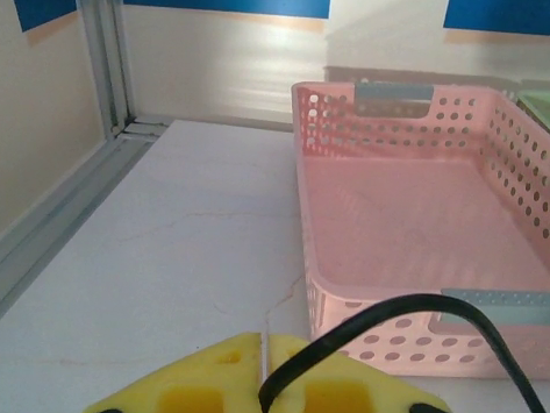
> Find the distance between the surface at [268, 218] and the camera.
0.412 meters
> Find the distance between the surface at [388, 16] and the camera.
0.492 meters
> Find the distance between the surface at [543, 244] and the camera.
0.374 meters
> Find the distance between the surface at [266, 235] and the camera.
0.393 meters
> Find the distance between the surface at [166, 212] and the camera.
0.414 meters
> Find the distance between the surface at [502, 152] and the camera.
0.441 meters
